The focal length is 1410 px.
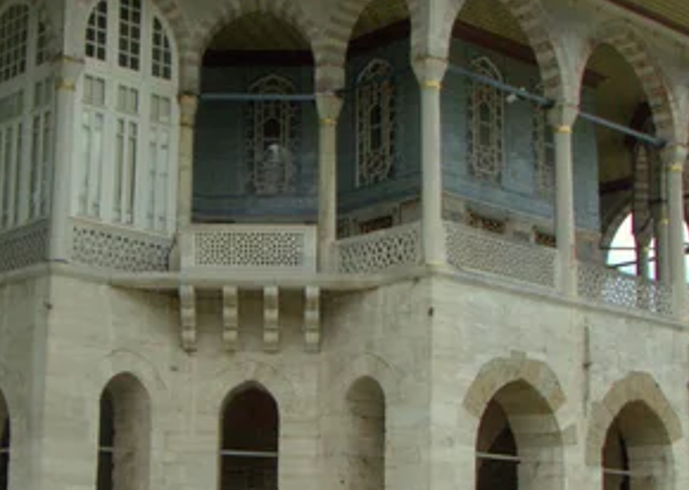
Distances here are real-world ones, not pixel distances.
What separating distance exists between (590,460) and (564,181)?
390 cm

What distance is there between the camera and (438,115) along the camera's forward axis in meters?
19.0

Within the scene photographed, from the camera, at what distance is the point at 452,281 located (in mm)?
18291

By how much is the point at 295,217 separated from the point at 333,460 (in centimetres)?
452

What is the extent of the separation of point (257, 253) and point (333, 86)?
2599mm

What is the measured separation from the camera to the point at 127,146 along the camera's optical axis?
19.3 meters

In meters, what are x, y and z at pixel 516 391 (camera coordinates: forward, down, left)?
(19.52, 2.01, -2.36)

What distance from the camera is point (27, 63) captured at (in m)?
19.6

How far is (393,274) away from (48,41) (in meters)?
5.70

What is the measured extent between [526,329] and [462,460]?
7.31ft

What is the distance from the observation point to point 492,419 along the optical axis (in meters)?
23.6

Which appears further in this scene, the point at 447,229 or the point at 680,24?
the point at 680,24

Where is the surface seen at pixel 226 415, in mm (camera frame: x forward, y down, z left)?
(22629, 2734, 1891)

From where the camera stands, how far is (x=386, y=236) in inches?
743

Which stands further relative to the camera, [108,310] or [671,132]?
[671,132]

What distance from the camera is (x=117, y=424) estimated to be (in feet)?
62.6

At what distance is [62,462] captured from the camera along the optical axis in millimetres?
17706

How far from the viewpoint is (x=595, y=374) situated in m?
20.0

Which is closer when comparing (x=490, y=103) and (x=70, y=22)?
(x=70, y=22)

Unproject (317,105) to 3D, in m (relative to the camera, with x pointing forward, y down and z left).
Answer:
(20.22, -1.97, 0.39)

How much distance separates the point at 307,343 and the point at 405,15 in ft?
18.3
